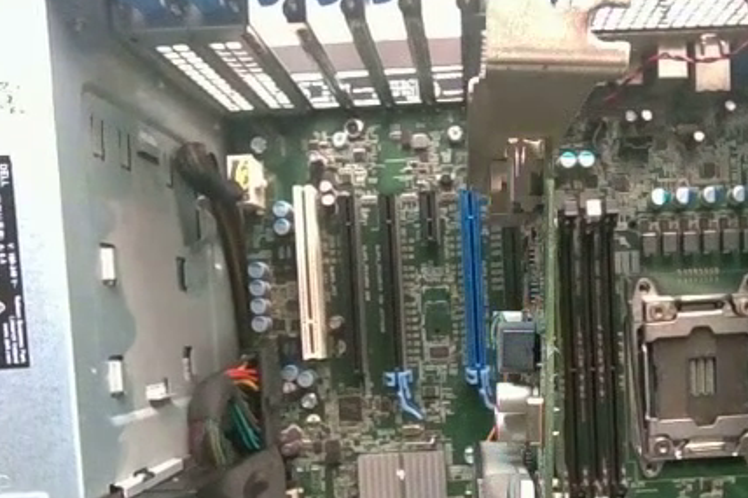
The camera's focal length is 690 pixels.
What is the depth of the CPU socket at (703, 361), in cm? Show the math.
True size ≈ 8.4 cm
Edge pixels: (701, 295), (706, 458)
Size in the image = √((706 - 701)² + (458 - 295)²) = 163 px
Distance from the camera = focal length × true size / size in the image = 690 × 8.4 / 163 = 35.6 cm
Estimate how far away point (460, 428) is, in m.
0.357
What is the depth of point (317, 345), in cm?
34.2
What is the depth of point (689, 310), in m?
0.352
